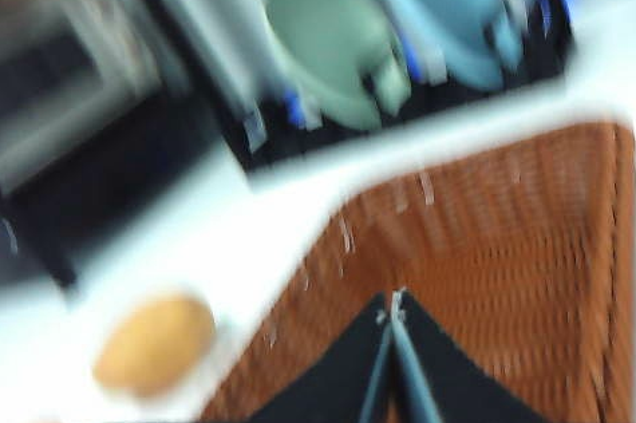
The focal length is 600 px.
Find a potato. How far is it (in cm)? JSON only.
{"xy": [157, 344], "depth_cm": 40.6}
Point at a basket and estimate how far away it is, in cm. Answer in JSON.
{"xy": [510, 240], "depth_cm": 38.8}
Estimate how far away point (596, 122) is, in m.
0.35
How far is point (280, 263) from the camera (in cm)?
53.9
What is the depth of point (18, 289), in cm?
82.6
